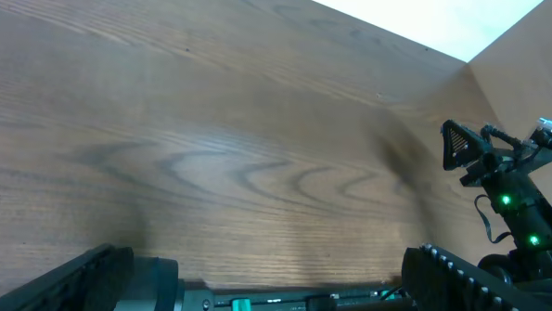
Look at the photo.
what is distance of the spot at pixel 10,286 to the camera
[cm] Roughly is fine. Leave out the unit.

29

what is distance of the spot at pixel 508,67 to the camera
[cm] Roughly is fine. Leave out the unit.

98

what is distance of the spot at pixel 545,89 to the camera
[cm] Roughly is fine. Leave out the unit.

88

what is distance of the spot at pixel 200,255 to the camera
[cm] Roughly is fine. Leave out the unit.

39

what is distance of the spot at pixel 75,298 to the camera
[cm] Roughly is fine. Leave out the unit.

7

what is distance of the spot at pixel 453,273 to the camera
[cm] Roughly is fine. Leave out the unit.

8

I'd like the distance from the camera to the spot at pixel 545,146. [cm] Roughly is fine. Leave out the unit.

40

